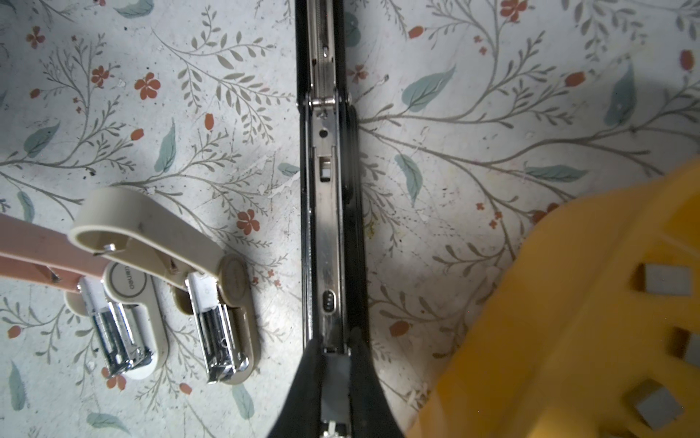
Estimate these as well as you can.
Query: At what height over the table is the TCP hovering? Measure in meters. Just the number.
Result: 0.043
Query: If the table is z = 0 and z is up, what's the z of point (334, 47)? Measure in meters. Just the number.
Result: 0.027
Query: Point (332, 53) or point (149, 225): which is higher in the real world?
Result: point (149, 225)
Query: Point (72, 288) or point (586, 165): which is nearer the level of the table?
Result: point (586, 165)
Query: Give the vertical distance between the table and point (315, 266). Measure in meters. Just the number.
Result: 0.035
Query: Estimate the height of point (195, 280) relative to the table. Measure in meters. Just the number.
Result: 0.020
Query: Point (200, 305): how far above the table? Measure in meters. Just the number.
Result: 0.019
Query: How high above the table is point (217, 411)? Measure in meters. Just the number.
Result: 0.000
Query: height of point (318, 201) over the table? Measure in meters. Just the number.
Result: 0.031
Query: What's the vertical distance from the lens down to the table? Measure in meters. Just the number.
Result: 0.138
